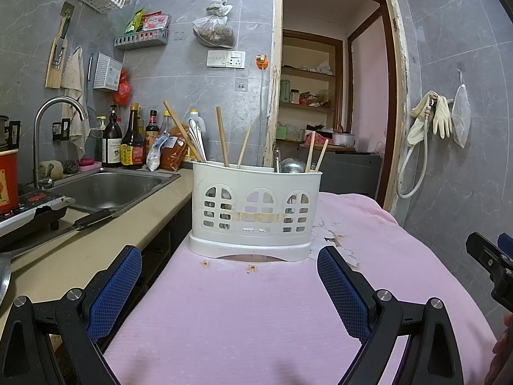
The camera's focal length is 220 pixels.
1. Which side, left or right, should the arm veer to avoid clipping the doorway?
left
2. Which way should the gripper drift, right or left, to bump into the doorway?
right
